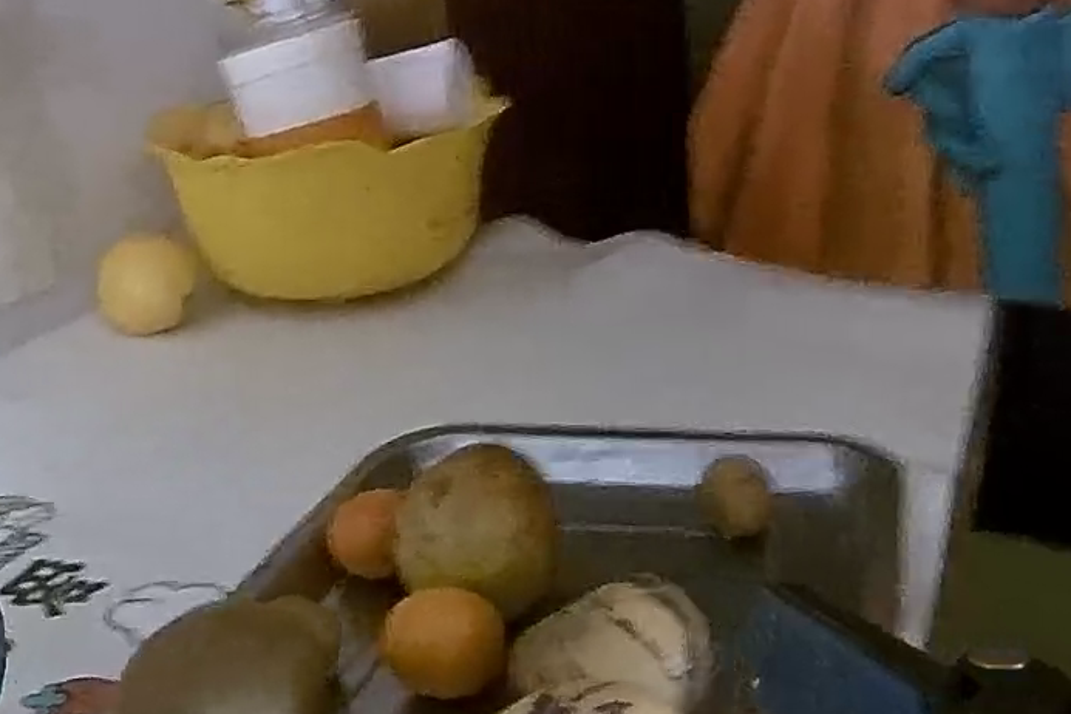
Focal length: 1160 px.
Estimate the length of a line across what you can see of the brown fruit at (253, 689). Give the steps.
True span ~ 5.5 cm
Edges: (128, 664), (338, 706)
Span in pixels = sqrt((338 - 128)**2 + (706 - 664)**2) = 214 px
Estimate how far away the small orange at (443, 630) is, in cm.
33.4
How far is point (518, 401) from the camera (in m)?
0.519
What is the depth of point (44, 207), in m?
0.644
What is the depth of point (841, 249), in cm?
85.4
